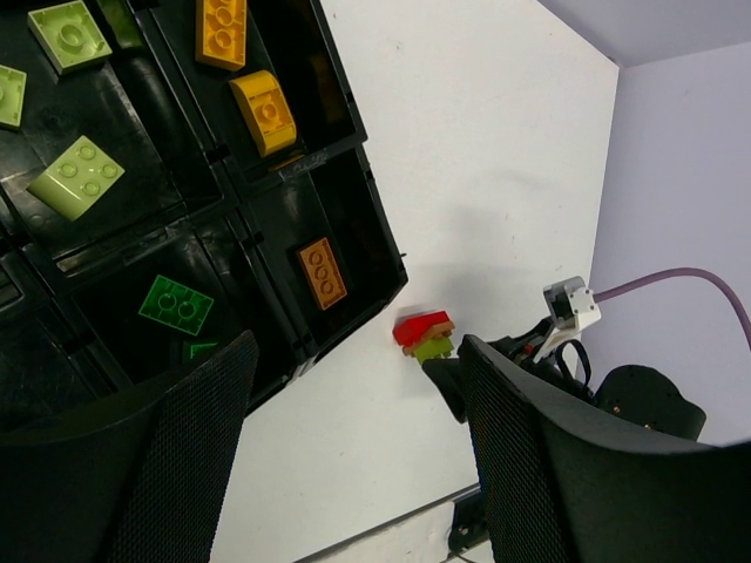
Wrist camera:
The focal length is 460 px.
Q1. Which direction, left or right, would you tug the yellow-green lego at <85, 173> to get it farther from the middle of the image?
A: right B: left
A1. B

Q2. To separate the red lego at <411, 331> from the yellow-green lego at <85, 173> by inserting the gripper between them, on which side of the yellow-green lego at <85, 173> does it enter in the image, right or left?
A: left B: right
A2. B

Q3. Suppose one were moved onto the camera's line of sight to the other, both keeping their distances. Which of the yellow-green lego at <85, 173> or the red lego at <411, 331> would do the blocking?
A: the red lego B: the yellow-green lego
A3. B

